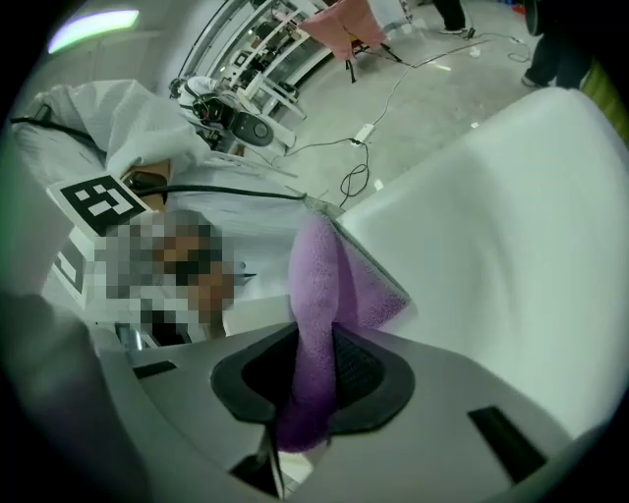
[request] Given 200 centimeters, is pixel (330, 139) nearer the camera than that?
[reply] yes
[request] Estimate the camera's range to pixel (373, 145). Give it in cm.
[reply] 101.0 centimeters
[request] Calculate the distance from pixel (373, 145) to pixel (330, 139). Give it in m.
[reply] 0.518 meters
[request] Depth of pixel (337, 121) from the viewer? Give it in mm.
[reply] 1278 millimeters
